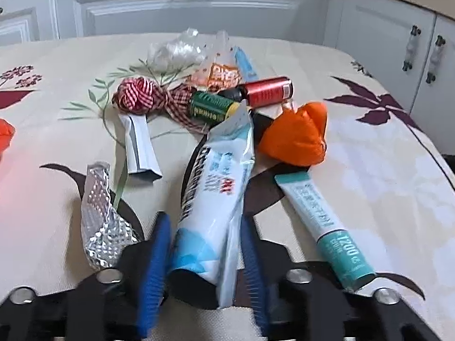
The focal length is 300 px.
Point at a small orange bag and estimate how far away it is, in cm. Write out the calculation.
Position in the image: (296, 136)
Endpoints: (291, 165), (293, 107)
Size in pixels = √((293 − 291)² + (165 − 107)²) = 58 px
Physical size ≈ 3.6 cm
Distance = focal length × physical size ÷ size in pixels = 300 × 3.6 ÷ 58 = 18.6 cm
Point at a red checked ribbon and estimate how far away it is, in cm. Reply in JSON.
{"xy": [141, 94], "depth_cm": 22.7}
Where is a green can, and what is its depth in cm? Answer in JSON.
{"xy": [212, 105], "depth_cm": 22.2}
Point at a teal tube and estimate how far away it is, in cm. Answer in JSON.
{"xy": [329, 222], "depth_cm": 14.0}
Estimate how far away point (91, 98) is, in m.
0.275
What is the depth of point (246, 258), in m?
0.100
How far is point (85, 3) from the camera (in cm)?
62.8
